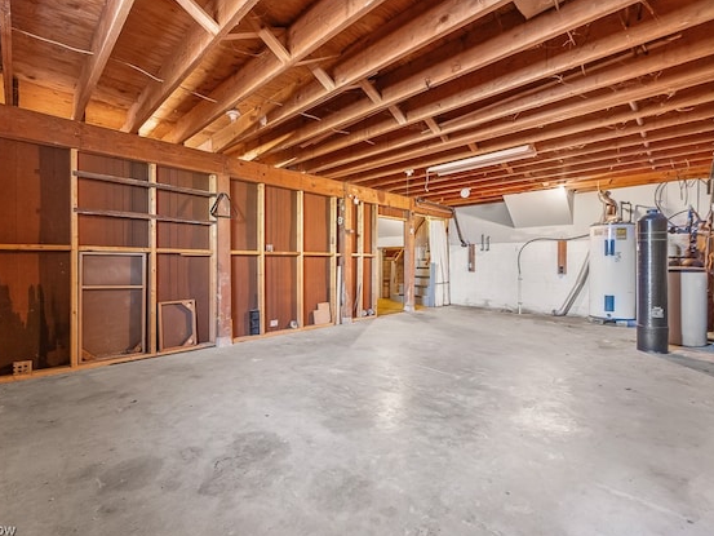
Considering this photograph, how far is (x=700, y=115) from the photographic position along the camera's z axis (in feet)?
10.8

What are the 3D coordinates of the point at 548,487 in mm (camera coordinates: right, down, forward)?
(846, 972, 1567)

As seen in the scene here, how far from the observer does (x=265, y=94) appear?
334 cm

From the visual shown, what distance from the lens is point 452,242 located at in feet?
28.1

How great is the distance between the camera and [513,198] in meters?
6.96

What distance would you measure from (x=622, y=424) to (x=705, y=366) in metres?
2.09

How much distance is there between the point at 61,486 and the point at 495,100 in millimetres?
4059

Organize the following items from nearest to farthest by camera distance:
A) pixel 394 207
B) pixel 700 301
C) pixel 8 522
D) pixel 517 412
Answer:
pixel 8 522, pixel 517 412, pixel 700 301, pixel 394 207

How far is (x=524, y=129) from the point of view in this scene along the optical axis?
12.7 ft

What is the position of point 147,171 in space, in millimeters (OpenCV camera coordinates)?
(-2246, -1039, 3818)

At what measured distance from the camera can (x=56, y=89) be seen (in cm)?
337

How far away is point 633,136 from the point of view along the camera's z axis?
4043mm

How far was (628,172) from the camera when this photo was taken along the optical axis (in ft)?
18.1

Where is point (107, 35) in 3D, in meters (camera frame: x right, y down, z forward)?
(-1.46, -1.37, 2.09)

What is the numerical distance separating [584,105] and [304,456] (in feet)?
11.6

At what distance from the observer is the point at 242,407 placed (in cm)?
244

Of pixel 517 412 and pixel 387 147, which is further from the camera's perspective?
pixel 387 147

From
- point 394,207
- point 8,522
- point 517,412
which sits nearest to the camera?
point 8,522

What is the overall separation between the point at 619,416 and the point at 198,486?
2.52 m

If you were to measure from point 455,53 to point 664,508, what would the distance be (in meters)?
2.83

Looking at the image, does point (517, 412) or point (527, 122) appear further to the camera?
point (527, 122)

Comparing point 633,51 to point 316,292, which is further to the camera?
point 316,292

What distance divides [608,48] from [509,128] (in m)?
1.31
